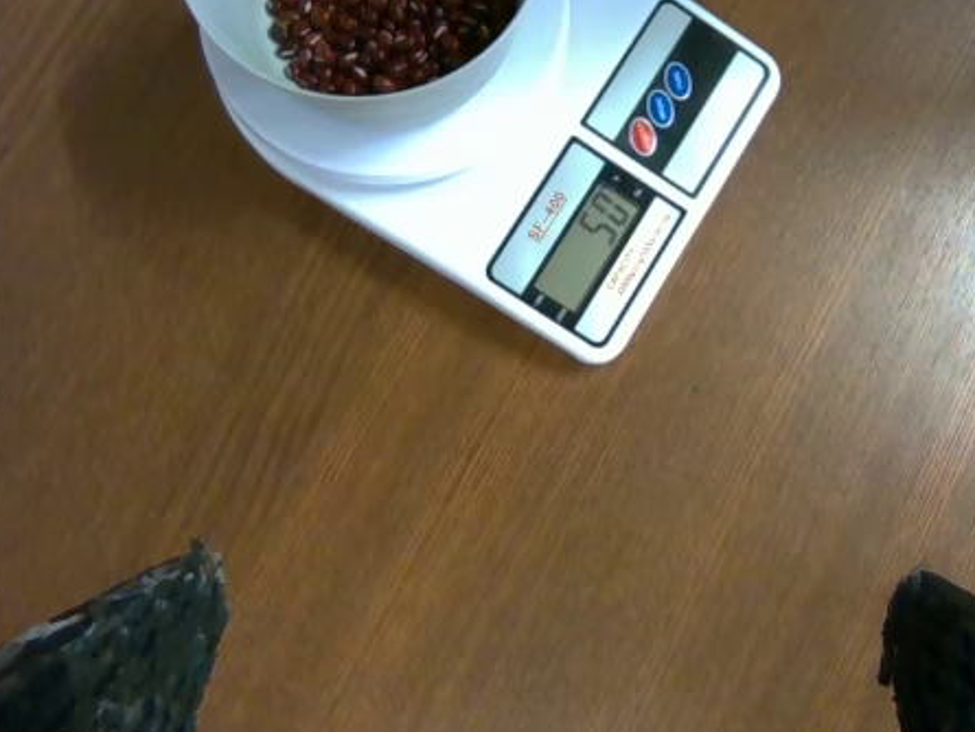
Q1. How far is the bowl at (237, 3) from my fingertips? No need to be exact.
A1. approx 249 mm

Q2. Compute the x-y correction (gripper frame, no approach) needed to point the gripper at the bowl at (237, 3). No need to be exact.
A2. You'd move 116 mm to the left and 73 mm up.

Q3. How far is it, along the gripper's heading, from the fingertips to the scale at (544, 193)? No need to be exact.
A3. 212 mm more.

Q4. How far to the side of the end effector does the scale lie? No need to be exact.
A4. About 9 mm to the left, I think.

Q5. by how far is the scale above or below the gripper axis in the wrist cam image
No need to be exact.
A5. Move 4 mm up.

